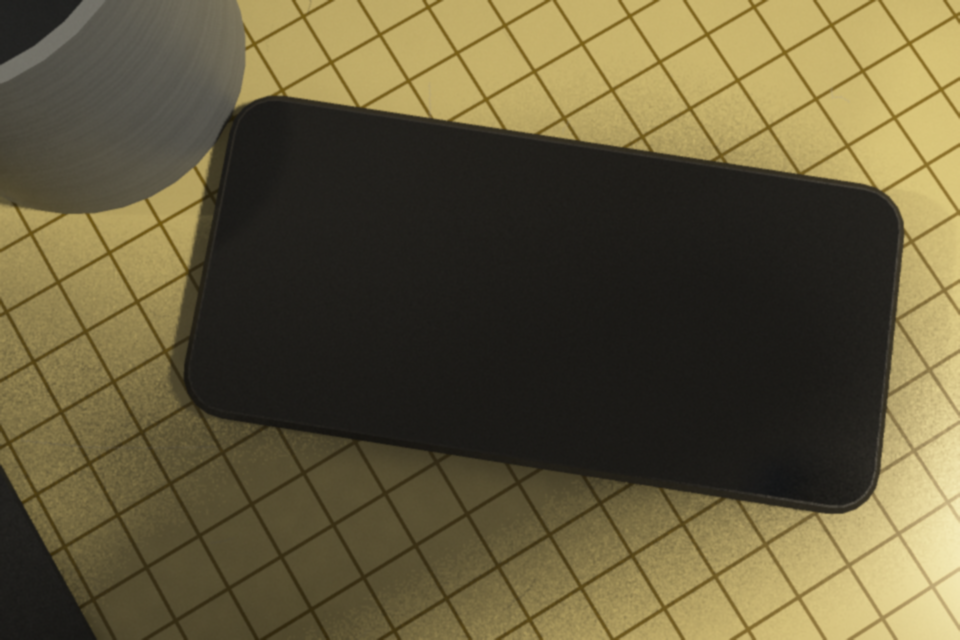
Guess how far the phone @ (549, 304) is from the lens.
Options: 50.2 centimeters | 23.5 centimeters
23.5 centimeters

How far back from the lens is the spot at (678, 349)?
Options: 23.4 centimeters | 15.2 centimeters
23.4 centimeters

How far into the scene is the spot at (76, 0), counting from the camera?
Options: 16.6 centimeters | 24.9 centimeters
24.9 centimeters

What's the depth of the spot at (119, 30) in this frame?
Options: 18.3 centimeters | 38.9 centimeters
18.3 centimeters

